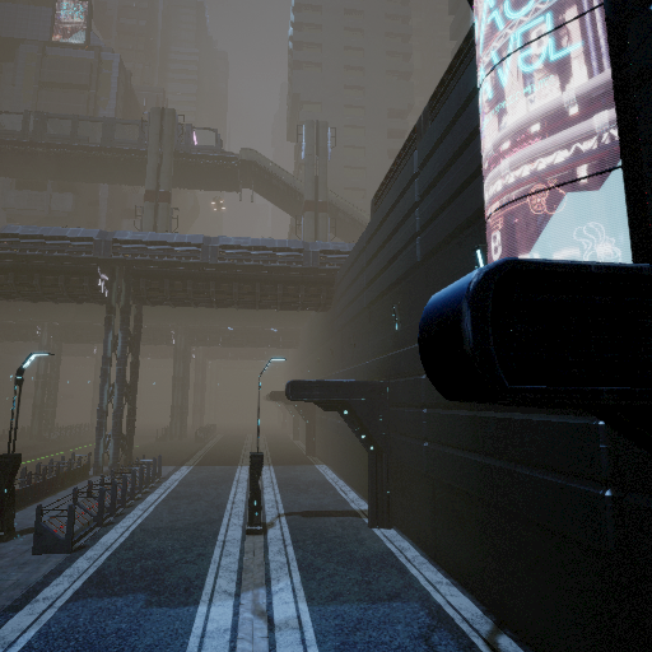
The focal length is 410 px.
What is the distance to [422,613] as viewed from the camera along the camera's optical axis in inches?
321

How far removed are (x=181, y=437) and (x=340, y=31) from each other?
191 ft

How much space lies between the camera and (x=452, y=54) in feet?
142

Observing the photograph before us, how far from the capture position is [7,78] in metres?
52.4

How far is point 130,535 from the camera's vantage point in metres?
12.2

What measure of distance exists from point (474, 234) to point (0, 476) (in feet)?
48.7

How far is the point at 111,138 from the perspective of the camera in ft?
123

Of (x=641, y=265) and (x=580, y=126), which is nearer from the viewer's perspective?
(x=641, y=265)

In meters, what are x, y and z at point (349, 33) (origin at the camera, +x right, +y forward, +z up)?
(3.12, 59.76, 41.33)

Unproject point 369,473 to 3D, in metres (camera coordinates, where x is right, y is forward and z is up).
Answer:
(1.47, 13.89, -5.06)

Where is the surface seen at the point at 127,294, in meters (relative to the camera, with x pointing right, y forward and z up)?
(-11.73, 23.47, 1.81)

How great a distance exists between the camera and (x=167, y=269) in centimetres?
2351

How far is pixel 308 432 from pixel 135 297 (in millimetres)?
15984

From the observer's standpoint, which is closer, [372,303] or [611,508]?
[611,508]

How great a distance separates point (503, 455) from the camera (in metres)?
7.79

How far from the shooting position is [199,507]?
1562cm

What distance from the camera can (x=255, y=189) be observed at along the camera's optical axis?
1705 inches

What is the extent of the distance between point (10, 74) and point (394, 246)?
65.5m

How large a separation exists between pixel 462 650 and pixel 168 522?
1030cm

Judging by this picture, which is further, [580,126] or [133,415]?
[133,415]

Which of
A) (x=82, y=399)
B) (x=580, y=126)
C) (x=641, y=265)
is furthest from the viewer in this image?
(x=82, y=399)

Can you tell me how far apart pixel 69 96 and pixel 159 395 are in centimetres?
5017

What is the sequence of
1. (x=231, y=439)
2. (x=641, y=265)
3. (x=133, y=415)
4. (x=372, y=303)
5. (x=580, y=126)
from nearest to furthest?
(x=641, y=265)
(x=580, y=126)
(x=372, y=303)
(x=133, y=415)
(x=231, y=439)
